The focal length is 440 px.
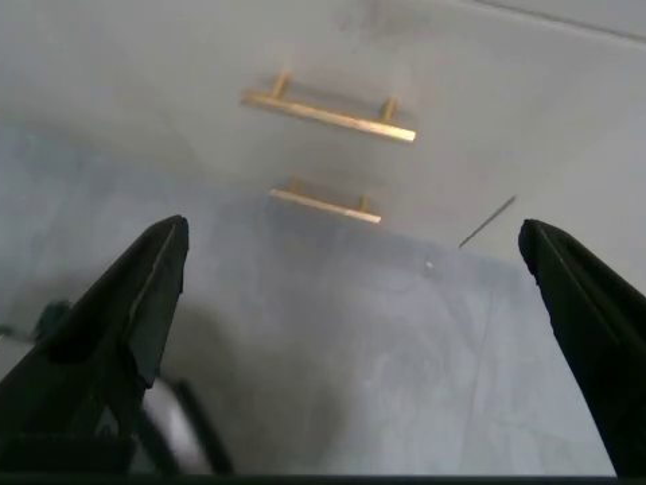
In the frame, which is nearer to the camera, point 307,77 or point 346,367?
point 307,77

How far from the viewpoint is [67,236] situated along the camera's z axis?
2.576ft

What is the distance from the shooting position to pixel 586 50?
0.797ft

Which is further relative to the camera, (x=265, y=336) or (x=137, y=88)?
(x=265, y=336)

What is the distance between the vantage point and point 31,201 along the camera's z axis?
0.804 meters

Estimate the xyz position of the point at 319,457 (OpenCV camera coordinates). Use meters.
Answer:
(-0.005, 0.336, 0.690)

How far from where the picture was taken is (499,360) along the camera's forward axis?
72.2cm

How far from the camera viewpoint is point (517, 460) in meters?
0.671

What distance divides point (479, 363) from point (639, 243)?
355mm

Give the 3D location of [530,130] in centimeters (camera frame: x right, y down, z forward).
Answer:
(15.0, -8.1, 31.7)

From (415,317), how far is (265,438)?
1.019ft

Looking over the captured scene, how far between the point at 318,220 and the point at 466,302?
29.2 centimetres

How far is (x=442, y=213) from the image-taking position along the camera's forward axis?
1.594 feet

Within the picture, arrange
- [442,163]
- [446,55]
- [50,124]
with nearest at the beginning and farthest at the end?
[446,55] < [442,163] < [50,124]

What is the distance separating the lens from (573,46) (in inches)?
9.54

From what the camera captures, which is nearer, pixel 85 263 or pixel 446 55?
pixel 446 55

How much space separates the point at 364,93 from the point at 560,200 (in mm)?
207

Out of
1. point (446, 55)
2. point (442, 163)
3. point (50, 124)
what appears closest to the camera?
point (446, 55)

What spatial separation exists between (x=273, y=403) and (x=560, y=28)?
64.0 cm

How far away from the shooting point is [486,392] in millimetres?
705

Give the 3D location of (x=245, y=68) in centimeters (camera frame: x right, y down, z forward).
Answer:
(-6.0, -13.6, 34.3)

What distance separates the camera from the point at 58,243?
2.563ft

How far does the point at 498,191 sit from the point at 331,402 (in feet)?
1.471
